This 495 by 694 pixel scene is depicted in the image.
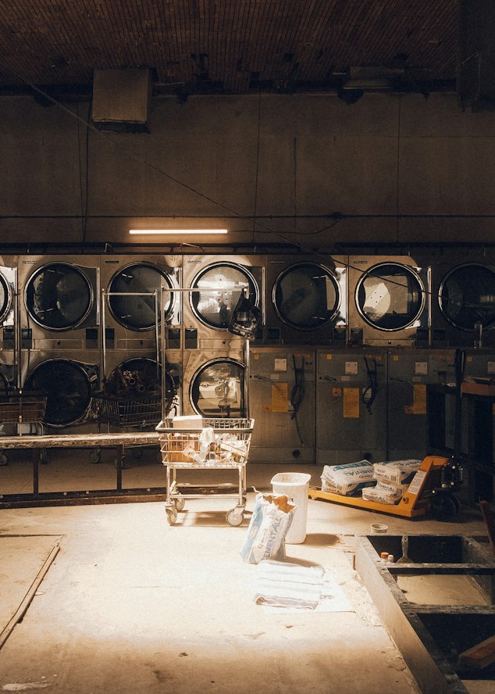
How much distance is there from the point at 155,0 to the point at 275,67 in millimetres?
2096

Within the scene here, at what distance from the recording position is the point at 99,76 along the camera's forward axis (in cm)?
736

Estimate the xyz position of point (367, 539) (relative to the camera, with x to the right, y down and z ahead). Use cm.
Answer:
(74, 120, 431)

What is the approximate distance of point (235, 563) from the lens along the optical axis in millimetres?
4160

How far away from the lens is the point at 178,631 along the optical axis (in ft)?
10.7

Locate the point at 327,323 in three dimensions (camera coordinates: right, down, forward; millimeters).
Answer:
(916, -275, 7830)

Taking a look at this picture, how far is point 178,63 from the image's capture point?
7.27 meters

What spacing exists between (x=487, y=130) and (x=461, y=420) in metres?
4.29

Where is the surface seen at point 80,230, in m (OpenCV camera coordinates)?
(-2.10, -1.46, 8.18)

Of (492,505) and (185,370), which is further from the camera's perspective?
(185,370)

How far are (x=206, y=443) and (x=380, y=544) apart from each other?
53.0 inches

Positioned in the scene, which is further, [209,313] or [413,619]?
[209,313]

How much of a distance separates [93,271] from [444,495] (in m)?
4.40

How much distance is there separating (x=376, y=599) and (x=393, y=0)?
192 inches

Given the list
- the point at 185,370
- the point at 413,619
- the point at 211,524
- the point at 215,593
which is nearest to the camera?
the point at 413,619

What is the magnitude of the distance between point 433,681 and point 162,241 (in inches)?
250

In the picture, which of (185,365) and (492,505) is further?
(185,365)

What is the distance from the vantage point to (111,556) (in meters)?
4.22

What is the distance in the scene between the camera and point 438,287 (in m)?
7.77

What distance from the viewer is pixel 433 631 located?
335cm

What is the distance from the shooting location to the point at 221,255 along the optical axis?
7.58 metres

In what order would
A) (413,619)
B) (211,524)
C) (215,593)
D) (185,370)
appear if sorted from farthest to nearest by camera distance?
(185,370)
(211,524)
(215,593)
(413,619)

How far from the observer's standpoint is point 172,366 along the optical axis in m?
7.49
